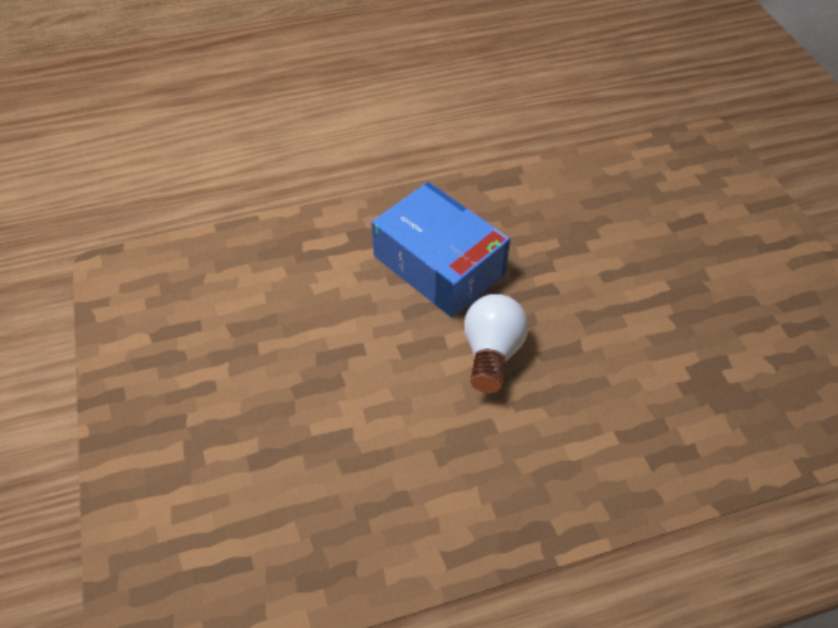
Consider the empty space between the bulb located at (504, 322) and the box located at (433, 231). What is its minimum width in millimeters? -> about 17 mm
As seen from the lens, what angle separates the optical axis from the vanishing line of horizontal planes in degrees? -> about 54°
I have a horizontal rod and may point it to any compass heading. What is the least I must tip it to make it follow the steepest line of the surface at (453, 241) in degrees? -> about 0°
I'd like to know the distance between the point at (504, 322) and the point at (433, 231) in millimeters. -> about 113 mm
